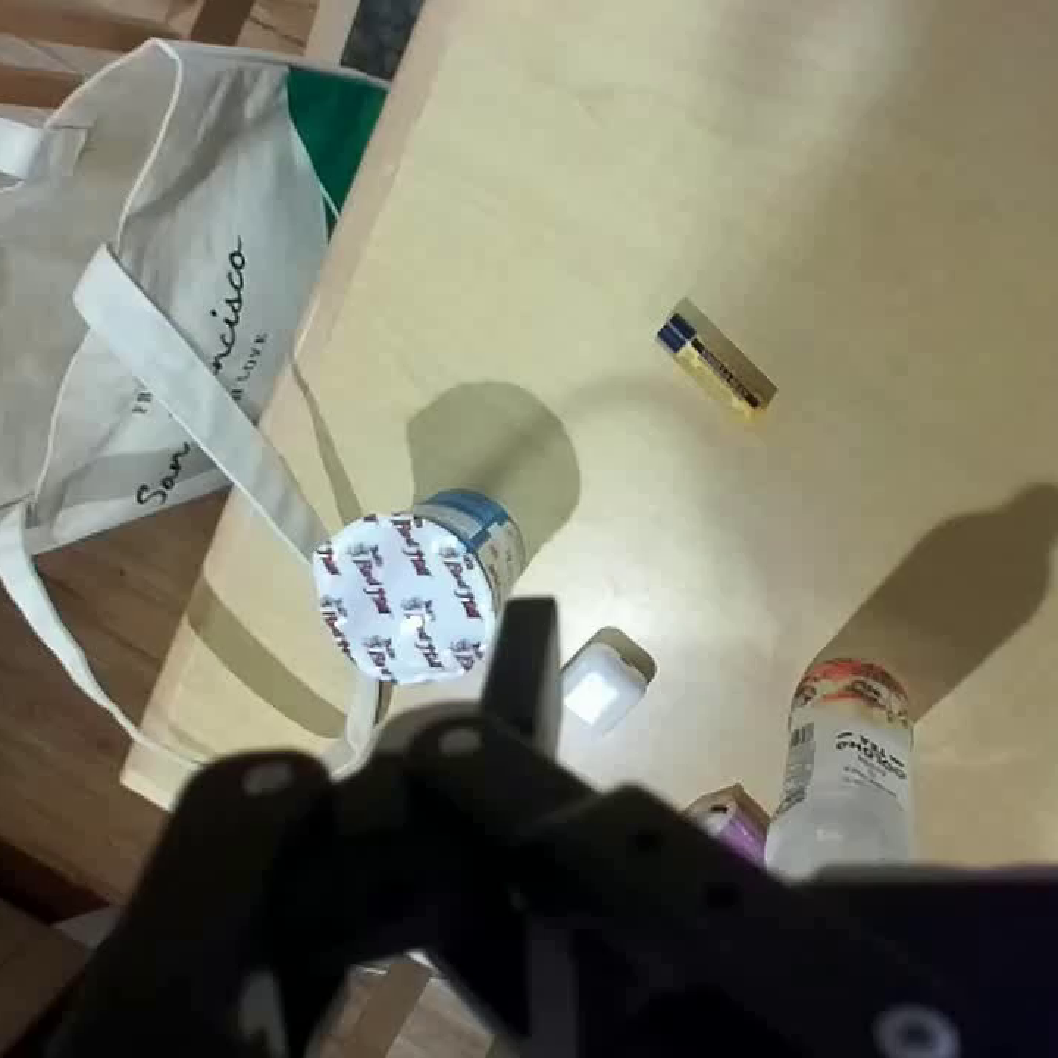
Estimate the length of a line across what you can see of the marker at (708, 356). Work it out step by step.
Physical size ≈ 6.8 cm
Endpoints: (668, 316), (763, 411)
Size in pixels = √((763 − 668)² + (411 − 316)²) = 134 px
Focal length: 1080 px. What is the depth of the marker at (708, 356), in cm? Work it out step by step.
Distance = focal length × physical size / size in pixels = 1080 × 6.8 / 134 = 54.8 cm
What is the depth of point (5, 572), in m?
0.613
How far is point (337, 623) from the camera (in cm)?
56.5
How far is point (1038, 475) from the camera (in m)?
0.545
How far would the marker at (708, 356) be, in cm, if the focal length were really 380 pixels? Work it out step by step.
Distance = focal length × physical size / size in pixels = 380 × 6.8 / 134 = 19.3 cm
